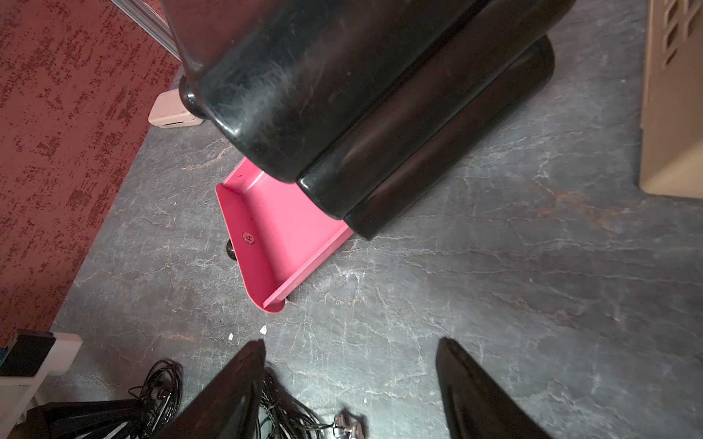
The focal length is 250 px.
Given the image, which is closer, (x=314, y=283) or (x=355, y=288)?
(x=355, y=288)

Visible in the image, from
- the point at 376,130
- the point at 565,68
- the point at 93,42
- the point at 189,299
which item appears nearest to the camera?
the point at 376,130

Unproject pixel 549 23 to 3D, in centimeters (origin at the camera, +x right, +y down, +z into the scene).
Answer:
(11.9, -10.5, 14.5)

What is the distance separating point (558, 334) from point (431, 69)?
7.18 inches

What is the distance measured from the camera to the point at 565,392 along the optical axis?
0.518ft

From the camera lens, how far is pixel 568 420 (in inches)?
6.05

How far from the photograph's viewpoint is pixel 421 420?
0.186 metres

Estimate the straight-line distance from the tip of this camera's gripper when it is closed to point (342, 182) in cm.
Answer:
8.8

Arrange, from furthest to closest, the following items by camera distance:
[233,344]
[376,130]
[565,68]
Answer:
1. [233,344]
2. [565,68]
3. [376,130]

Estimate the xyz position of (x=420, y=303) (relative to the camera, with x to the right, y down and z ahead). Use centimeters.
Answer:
(6.3, 7.1, 21.1)

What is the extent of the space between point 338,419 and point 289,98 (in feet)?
0.746

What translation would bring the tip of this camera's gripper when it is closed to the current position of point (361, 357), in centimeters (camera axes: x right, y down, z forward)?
(1.2, 6.7, 12.3)

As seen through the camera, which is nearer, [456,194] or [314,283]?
[456,194]

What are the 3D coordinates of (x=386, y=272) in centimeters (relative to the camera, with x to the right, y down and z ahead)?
(3.7, 5.0, 23.2)

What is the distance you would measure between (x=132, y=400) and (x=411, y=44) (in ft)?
1.455

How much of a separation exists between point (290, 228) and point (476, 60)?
0.227m

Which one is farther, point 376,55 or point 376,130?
point 376,130

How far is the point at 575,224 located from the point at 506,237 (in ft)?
0.147

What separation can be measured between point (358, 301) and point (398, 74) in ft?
0.602

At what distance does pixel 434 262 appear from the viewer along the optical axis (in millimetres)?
217

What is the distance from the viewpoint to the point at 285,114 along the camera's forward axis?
10.0cm

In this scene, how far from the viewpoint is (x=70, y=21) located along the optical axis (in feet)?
1.622

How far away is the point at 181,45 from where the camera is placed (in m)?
0.114

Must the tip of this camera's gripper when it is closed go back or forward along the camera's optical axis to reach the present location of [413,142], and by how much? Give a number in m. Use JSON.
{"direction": "forward", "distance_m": 0.058}

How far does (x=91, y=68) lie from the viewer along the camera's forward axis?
0.528m

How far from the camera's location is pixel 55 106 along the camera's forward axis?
49.2 cm

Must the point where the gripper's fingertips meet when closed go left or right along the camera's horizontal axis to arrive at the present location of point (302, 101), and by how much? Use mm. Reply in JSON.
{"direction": "left", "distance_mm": 18}
